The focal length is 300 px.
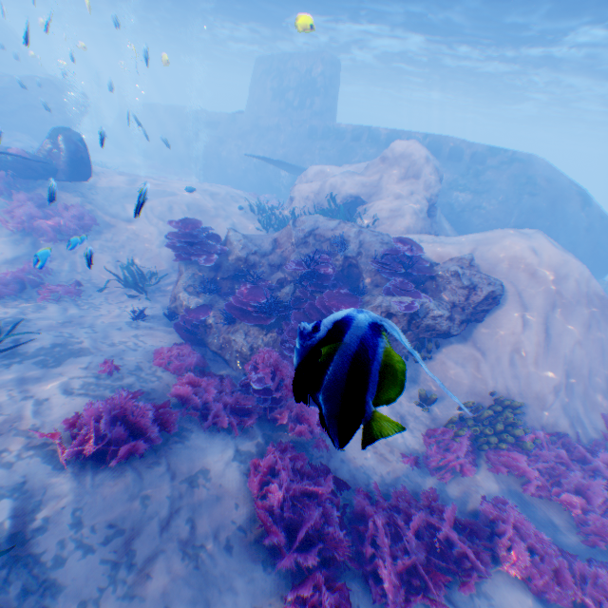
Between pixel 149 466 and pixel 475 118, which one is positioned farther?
pixel 475 118

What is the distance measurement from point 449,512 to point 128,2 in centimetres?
4013

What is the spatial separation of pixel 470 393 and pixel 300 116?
81.7ft

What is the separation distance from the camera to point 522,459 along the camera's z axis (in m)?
6.42

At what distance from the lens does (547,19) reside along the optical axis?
628 inches

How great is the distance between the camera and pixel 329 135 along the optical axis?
22406 mm

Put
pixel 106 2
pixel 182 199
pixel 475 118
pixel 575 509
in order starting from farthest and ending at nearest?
pixel 475 118, pixel 106 2, pixel 182 199, pixel 575 509

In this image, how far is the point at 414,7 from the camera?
1733cm

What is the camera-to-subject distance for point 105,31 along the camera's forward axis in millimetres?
40125

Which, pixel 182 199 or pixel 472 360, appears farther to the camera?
pixel 182 199

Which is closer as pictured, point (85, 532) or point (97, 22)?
point (85, 532)

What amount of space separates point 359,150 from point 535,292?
16559 millimetres

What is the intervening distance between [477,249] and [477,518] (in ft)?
21.9

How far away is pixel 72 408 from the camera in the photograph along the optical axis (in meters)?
5.11

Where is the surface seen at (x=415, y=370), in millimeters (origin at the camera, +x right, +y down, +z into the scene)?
(3012, 1807, 8203)

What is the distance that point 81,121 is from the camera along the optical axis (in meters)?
25.1

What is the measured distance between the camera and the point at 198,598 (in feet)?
11.8

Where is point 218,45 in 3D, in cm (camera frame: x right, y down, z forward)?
(-997, -3036, 3566)

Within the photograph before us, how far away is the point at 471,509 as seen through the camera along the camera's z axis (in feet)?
19.1

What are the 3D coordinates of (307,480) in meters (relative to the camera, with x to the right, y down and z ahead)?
(0.05, 2.81, 4.84)

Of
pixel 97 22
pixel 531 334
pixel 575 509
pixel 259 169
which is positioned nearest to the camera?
pixel 575 509

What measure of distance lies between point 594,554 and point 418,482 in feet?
10.5

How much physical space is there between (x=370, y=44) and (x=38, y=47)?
9483cm
